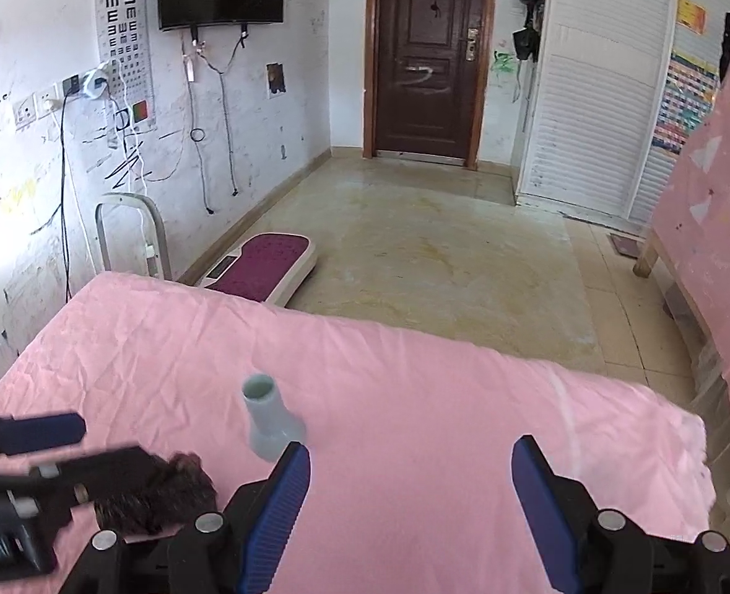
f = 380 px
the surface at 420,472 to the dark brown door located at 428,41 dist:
3.0 m.
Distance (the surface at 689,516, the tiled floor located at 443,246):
1.8 m.
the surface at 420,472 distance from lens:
0.2 m.
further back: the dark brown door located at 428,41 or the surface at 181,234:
The dark brown door located at 428,41.
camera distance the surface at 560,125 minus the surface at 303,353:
1.6 m.
